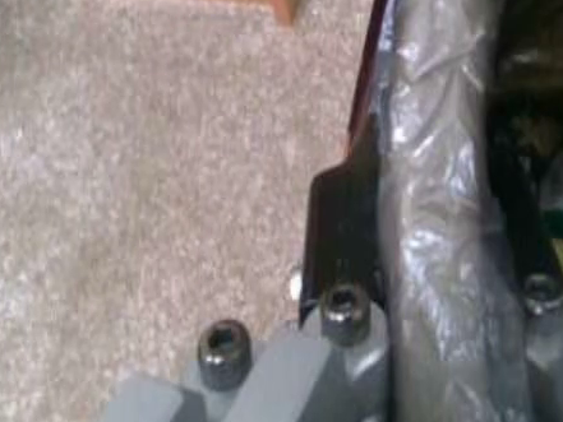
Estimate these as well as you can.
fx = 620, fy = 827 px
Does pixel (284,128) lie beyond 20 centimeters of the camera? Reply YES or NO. YES.
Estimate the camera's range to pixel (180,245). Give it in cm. Around 47.7 centimeters.
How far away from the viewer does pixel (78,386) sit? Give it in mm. Around 460 millimeters.
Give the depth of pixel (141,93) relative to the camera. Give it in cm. Around 52.9 centimeters.
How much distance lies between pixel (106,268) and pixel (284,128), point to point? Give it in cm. Around 15.3 centimeters.
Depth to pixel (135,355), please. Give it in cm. Around 45.8 centimeters.
